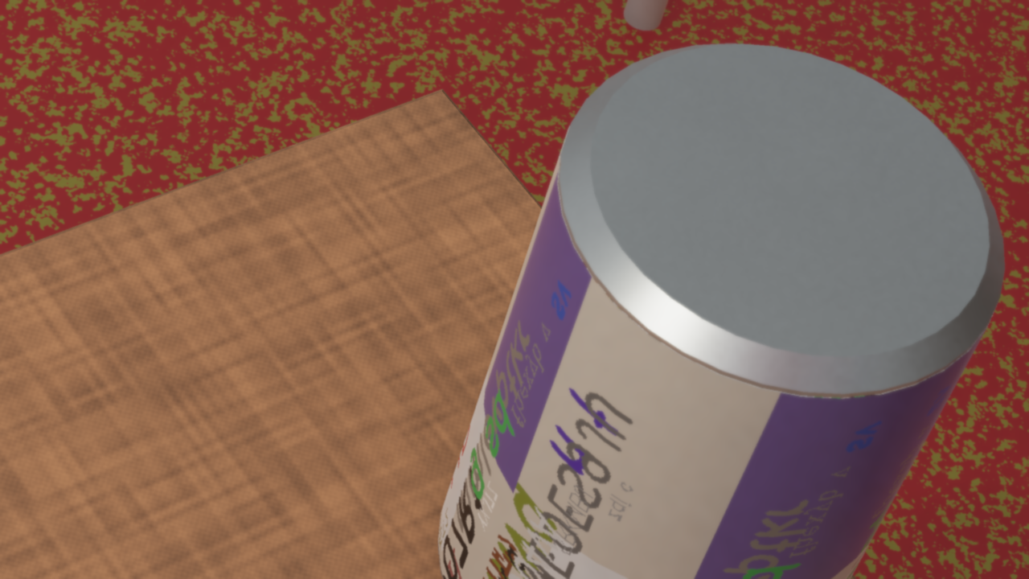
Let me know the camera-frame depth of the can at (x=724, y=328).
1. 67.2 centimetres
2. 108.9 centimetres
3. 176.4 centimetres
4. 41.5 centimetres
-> 4
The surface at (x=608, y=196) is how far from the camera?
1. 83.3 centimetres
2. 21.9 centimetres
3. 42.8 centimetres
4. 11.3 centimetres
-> 3
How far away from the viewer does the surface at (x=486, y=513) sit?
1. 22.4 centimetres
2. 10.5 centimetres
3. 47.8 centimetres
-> 3
